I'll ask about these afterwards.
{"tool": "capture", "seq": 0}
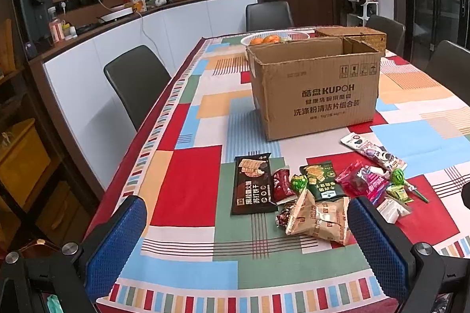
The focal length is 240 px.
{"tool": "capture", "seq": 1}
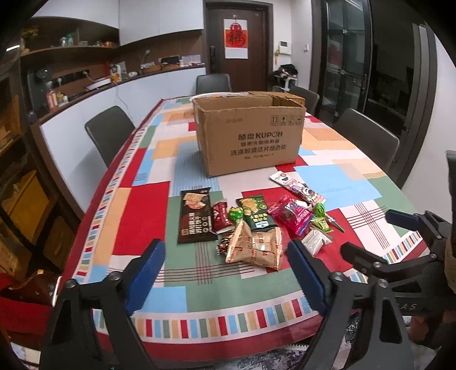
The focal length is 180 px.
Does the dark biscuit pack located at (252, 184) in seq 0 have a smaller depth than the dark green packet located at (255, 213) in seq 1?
Nope
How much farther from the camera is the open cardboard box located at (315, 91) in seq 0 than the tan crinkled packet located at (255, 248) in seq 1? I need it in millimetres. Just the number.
187
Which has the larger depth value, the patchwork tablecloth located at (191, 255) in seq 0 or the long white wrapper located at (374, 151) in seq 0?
long white wrapper
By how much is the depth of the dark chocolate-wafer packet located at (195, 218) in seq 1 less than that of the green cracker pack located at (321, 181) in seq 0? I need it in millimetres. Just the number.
57
